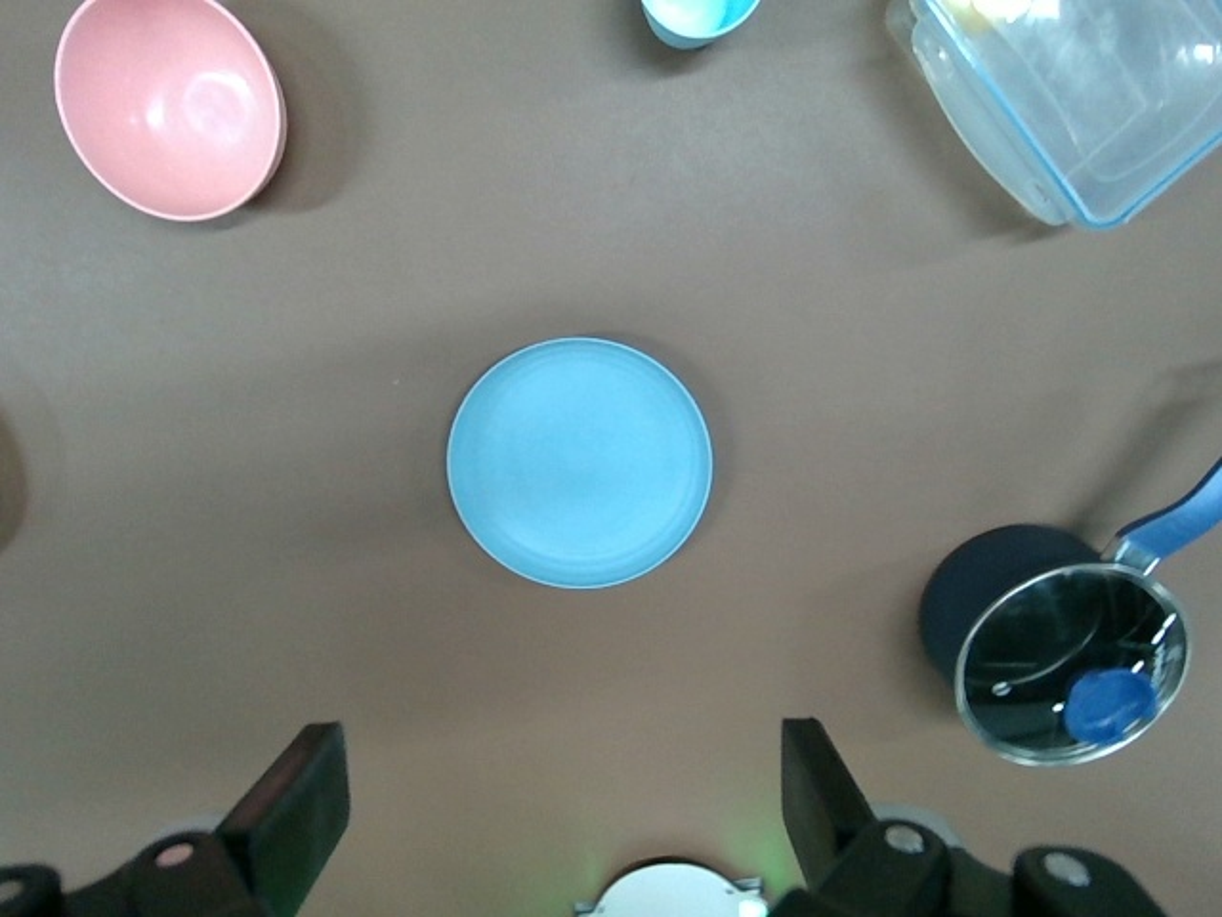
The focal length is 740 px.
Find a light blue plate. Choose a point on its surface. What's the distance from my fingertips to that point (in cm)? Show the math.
Where the fingertips would meet: pixel (567, 730), depth ≈ 16.4 cm
Light blue plate: pixel (579, 463), depth ≈ 57.8 cm
Ahead = object depth − fingertip depth = 57.8 − 16.4 = 41.4 cm
Right of the fingertips ≈ -1.8 cm
Down from the fingertips ≈ -5.8 cm
Distance = √(ahead² + right² + down²) = √(41.4² + (-1.8)² + (-5.8)²) = 41.8 cm
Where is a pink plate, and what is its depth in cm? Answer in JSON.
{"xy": [167, 90], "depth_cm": 48.7}
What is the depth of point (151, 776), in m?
0.67
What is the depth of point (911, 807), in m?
0.68
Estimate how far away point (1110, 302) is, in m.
0.54
